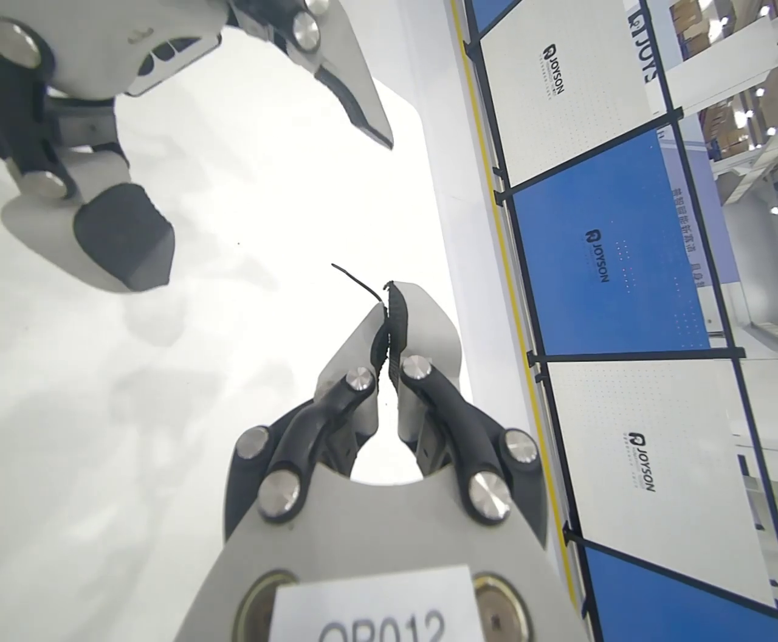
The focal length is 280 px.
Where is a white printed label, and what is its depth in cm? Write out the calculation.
Position in the image: (371, 608)
Edges: (273, 603), (475, 603)
Size in pixels = 475 − 273 = 202 px
Actual size ≈ 3.2 cm
Depth = focal length × actual size / size in pixels = 280 × 3.2 / 202 = 4.4 cm
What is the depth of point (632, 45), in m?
1.675
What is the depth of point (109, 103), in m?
0.089
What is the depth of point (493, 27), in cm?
219.8
